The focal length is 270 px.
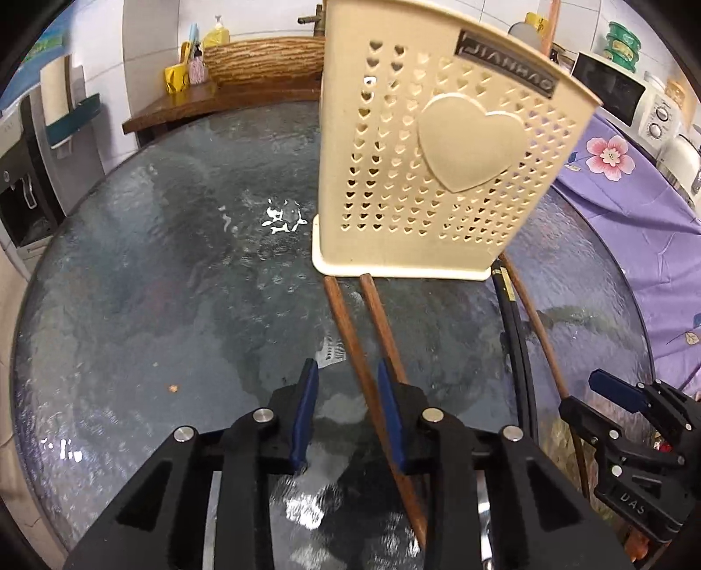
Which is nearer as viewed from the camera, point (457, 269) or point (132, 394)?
point (132, 394)

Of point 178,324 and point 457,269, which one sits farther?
point 457,269

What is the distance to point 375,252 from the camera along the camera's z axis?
161mm

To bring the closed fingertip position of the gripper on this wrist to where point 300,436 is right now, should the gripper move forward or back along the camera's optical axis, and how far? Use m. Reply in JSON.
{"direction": "back", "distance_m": 0.057}

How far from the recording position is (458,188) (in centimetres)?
11.9

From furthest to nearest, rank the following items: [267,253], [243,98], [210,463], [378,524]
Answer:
[243,98], [267,253], [378,524], [210,463]

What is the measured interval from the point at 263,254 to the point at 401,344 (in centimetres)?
10.8

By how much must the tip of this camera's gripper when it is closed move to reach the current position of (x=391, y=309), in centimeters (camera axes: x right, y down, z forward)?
(2.6, -2.6, 3.3)

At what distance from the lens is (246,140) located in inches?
11.45

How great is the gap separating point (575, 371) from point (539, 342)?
0.153 feet

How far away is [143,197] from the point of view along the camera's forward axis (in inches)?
8.10

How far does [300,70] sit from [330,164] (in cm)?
65.7

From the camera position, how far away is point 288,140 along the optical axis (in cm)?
29.6

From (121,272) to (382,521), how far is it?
236 millimetres

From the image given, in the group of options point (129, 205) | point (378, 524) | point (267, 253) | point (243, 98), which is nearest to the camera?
point (378, 524)

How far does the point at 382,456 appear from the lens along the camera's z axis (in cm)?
11.3

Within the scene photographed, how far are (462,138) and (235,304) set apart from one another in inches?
5.89

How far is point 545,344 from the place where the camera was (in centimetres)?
15.6

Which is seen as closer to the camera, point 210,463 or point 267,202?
point 210,463

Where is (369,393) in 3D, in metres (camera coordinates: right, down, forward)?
(0.010, 0.050, 0.130)

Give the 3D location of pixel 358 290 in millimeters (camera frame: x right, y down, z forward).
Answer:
(6, -3, 168)

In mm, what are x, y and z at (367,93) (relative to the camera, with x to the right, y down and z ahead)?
(7, -77, 81)

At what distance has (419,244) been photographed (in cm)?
15.6

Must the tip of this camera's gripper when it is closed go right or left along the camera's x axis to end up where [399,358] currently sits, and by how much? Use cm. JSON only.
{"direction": "right", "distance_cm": 2.8}

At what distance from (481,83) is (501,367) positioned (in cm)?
15.7

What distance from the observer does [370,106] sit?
0.085 meters

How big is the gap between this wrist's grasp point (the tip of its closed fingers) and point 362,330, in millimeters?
28
